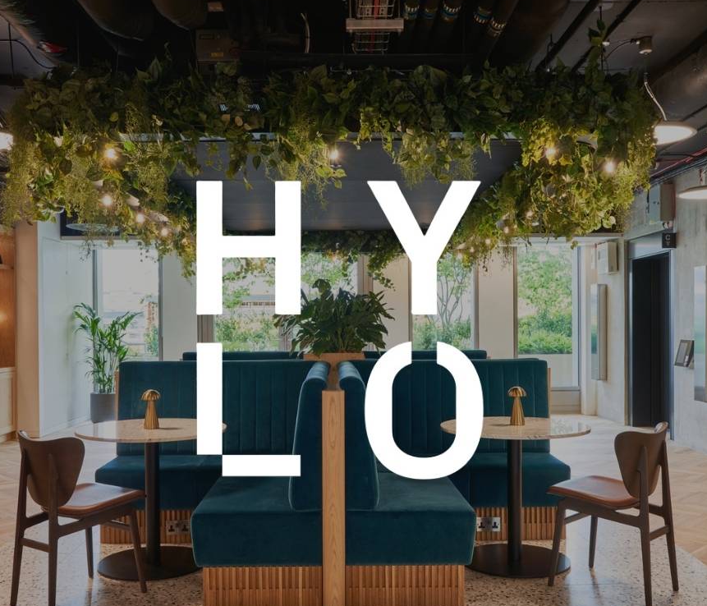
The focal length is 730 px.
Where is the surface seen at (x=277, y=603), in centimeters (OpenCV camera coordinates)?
(-37, 145, 344)

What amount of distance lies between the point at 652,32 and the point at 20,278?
7528 mm

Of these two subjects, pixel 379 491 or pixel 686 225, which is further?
pixel 686 225

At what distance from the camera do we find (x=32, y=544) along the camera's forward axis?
3379 millimetres

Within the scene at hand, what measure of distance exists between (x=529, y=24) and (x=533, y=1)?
0.17m

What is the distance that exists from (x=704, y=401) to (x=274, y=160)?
594 cm

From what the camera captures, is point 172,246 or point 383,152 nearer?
point 383,152

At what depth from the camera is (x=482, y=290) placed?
1160 centimetres

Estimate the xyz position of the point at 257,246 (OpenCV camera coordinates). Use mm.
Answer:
(-560, -326, 4239)

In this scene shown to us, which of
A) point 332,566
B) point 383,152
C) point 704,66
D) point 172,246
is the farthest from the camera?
point 172,246

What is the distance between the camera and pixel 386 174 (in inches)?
285

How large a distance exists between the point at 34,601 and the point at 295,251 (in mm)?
2315

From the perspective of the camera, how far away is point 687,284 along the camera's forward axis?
8332mm

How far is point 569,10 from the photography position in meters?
4.76

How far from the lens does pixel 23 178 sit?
3.94m

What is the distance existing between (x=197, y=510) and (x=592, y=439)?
21.3 ft

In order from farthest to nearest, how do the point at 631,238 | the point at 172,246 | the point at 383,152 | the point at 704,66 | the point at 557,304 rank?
1. the point at 557,304
2. the point at 631,238
3. the point at 172,246
4. the point at 383,152
5. the point at 704,66

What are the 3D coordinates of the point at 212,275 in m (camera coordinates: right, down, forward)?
(-0.89, -0.17, 4.55)

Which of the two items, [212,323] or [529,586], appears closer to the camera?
[529,586]

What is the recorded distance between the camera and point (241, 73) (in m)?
4.41

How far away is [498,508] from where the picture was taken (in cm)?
456

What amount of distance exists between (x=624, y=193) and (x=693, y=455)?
4.61 meters

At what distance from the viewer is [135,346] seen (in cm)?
1124
